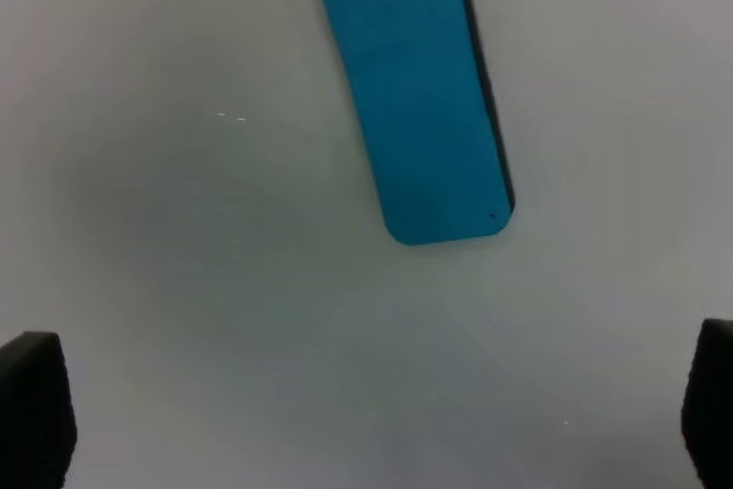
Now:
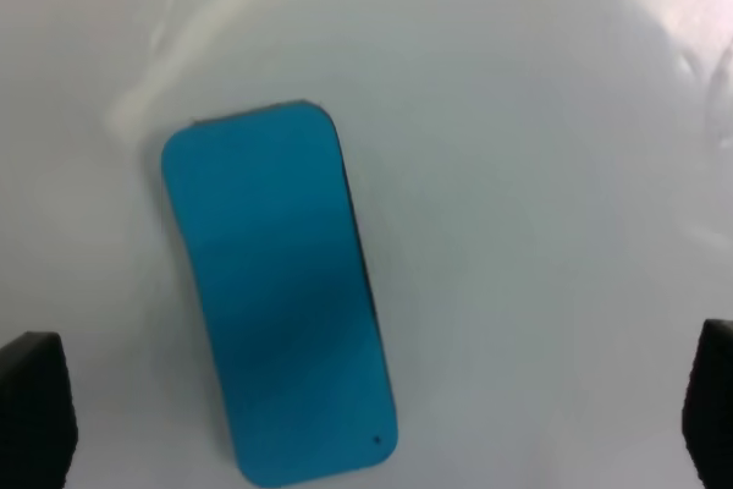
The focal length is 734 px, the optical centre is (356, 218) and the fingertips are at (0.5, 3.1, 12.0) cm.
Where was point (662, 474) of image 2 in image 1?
out of view
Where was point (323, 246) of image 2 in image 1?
[445, 51]
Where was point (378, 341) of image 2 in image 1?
[493, 135]
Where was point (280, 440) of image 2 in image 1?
[416, 208]
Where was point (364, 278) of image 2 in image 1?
[480, 78]
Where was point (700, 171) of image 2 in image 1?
out of view
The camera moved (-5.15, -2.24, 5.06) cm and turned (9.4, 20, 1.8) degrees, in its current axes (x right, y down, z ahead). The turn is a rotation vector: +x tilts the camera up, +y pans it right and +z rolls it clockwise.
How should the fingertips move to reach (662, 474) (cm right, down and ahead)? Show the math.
In image 1: out of view, so can't triangulate
Estimated depth: about 23.9 cm
Right of the camera: about 9.8 cm
Down from the camera: about 8.2 cm
From the fingertips = (right, down, depth) - fingertips = (9.8, 8.2, 23.9) - (0.5, 3.1, 12.0) = (9.3, 5.1, 11.9) cm
Is that point where the fingertips would close? no
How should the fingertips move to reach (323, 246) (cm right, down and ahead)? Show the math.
In image 1: (445, 51)
Lens distortion: small
Corrected for the turn = (445, 51) rotated by (-9.4, -20, -1.8) degrees = (182, 175)
Parallax in x = 182 - 323 = -141 px
Pixels from centre = 182 - 356 = -174 px
Depth = (focal length * move right - pixels from centre * move ahead) / parallax = (734 * (-5.15) - (-174) * 5.06) / (-141) = (-3780.1 - (-880.44)) / (-141) = -2899.66 / (-141) = 20.6 cm
Right of the camera = (x - centre x) * depth / focal length = (323 - 356) * 20.6 / 734 = -0.9 cm
Down from the camera = (y - centre y) * depth / focal length = (246 - 218) * 20.6 / 734 = 0.8 cm
From the fingertips = (right, down, depth) - fingertips = (-0.9, 0.8, 20.6) - (0.5, 3.1, 12.0) = (-1.4, -2.3, 8.6) cm
Is that point where the fingertips would close? no
